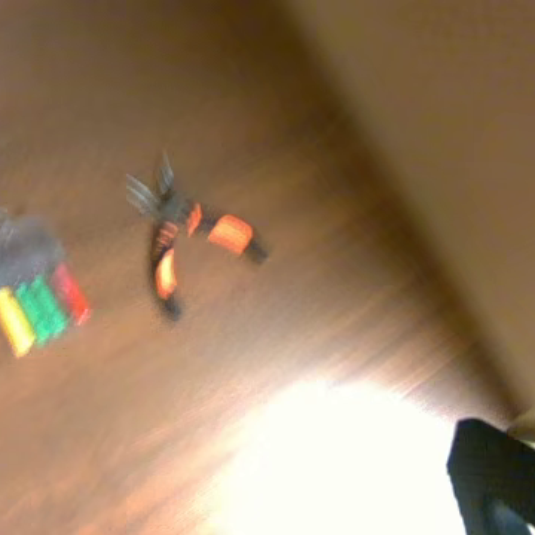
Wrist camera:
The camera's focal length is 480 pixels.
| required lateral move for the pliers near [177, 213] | left |
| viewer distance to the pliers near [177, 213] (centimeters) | 50.2 |
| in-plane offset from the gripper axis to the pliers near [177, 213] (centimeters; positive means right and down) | -4.4, 8.8 |
